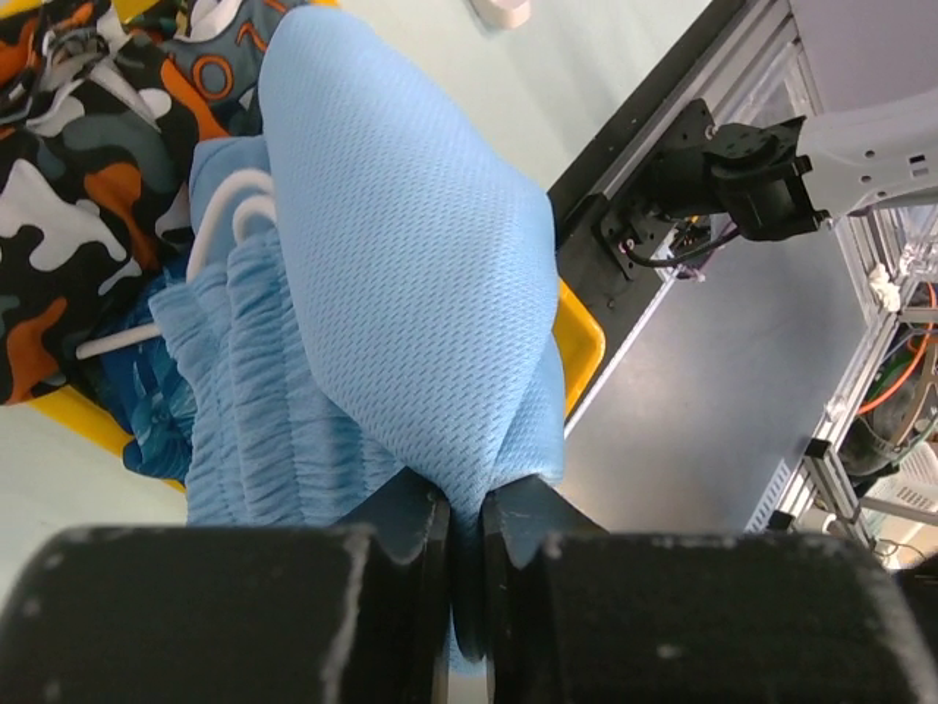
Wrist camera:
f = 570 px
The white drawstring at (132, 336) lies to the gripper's left.
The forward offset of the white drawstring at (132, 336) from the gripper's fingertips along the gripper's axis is 87 mm.
